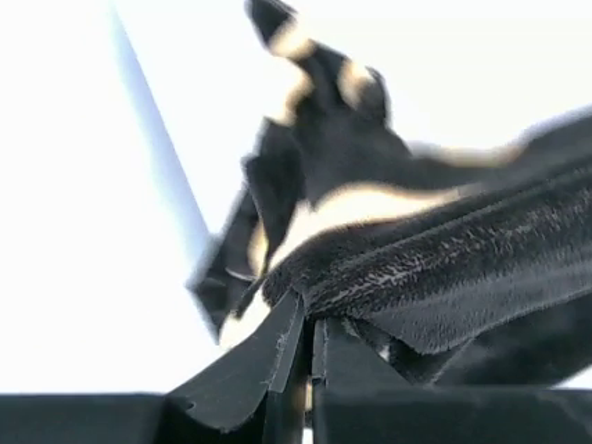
Q: From this vantage point, how far off is the point at [424, 83], in cm?
A: ~43.0cm
Q: From this vantage point, how far off is the point at [110, 43], in cm?
A: ~59.4cm
Q: From this vantage point, how far off is the point at [180, 318], in cm?
A: ~54.9cm
Q: From this vantage point, how far off is the point at [90, 207], in cm?
A: ~52.4cm
Q: From this vantage point, how far off is the point at [135, 10], in cm?
A: ~59.6cm
